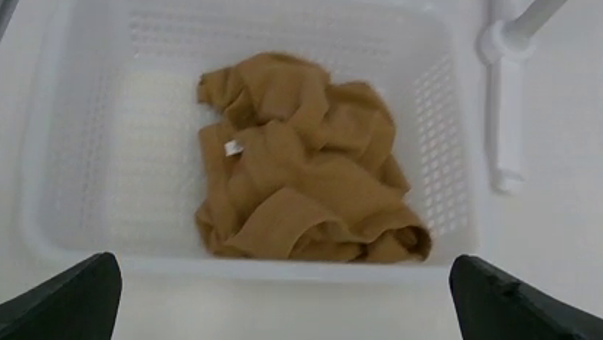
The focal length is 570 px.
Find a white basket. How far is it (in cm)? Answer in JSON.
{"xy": [112, 164], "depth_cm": 50.6}
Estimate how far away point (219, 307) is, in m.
0.483
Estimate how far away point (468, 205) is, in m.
0.457
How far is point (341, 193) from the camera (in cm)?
45.6
